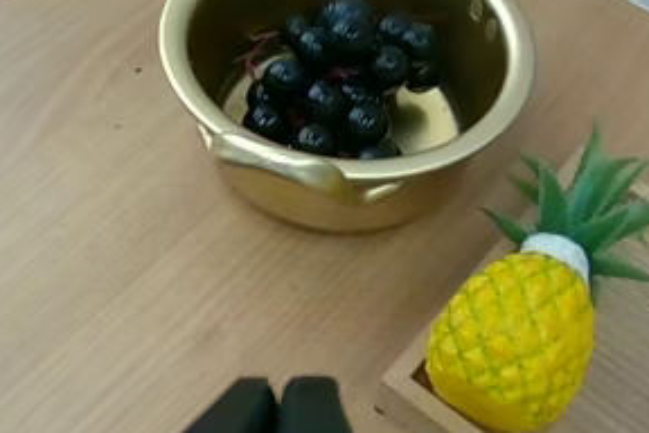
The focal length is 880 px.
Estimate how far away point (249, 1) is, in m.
0.44
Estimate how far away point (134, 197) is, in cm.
40.9
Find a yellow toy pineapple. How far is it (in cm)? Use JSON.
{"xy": [508, 350], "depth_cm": 30.5}
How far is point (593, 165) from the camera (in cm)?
36.0
